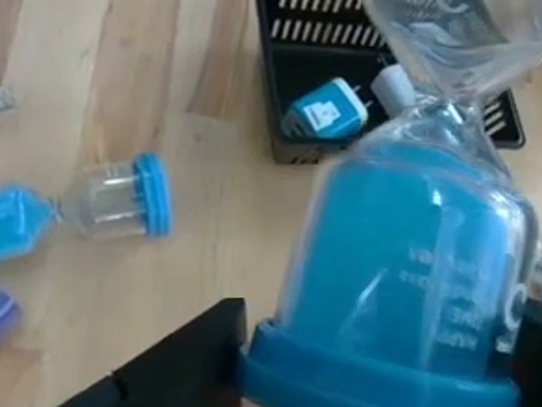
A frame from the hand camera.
In terms of distance from the camera, by what margin does the point at [76, 58] exceed the blue sand timer @ [417, 298]?

about 28.2 cm

Check which of the point at [12, 280] and the point at [132, 117] is farther from the camera.

the point at [132, 117]

how far away is the point at [454, 95] from the camera in this shot

about 8.9 cm

The point at [76, 58] from the blue sand timer @ [417, 298], distance?

about 32.4 cm

How far back from the lens is the point at [73, 387]?

about 28.9 cm

distance from camera to the point at [2, 276]?

about 30.2 cm

